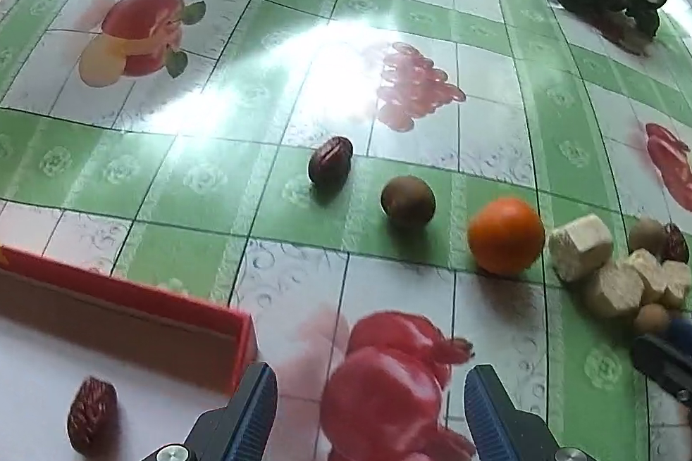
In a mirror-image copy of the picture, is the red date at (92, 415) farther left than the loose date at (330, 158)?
no
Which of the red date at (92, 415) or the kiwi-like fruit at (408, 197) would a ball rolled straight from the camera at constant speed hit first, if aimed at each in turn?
the red date
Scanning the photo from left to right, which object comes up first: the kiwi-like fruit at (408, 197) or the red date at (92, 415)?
the red date
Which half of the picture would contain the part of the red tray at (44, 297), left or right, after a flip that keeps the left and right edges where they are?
left
